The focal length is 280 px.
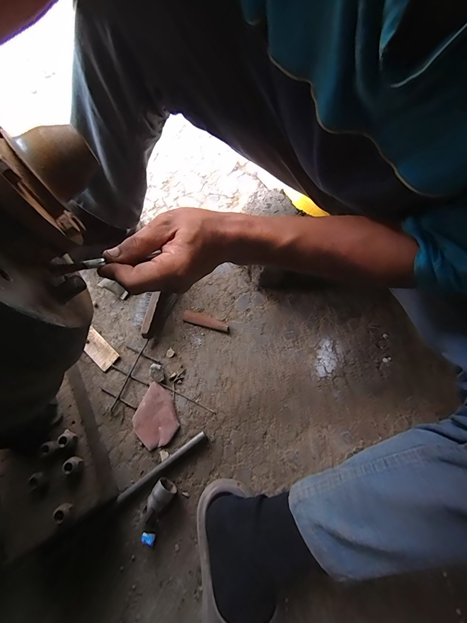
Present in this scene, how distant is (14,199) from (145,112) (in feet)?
0.916

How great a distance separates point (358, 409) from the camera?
1.652 ft

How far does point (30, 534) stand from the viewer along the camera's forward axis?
1.394 ft

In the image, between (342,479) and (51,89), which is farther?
(51,89)

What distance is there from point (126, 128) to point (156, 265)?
265 mm

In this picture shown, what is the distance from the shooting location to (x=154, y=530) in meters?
0.458

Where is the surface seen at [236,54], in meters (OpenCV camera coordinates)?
(0.003, -0.280, 0.304)

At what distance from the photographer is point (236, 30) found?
0.281 metres

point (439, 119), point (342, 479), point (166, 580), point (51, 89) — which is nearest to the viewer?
point (439, 119)

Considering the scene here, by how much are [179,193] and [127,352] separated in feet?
1.365

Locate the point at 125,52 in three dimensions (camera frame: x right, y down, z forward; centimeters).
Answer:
(-12.1, -28.8, 31.0)

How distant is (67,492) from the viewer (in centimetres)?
43.7

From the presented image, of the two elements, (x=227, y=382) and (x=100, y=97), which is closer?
(x=100, y=97)

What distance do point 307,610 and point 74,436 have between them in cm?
44.0

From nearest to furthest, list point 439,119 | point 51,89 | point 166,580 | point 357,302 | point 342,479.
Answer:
point 439,119 → point 342,479 → point 166,580 → point 357,302 → point 51,89

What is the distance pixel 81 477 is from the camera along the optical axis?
1.456 feet

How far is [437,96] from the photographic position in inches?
7.43

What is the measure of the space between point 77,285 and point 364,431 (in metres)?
0.503

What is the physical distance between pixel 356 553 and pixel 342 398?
0.810 ft

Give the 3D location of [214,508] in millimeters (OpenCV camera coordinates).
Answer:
(-28, 299, 424)

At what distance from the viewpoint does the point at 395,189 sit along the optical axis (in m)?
0.254

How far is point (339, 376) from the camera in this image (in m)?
0.528

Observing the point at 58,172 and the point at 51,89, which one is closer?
the point at 58,172
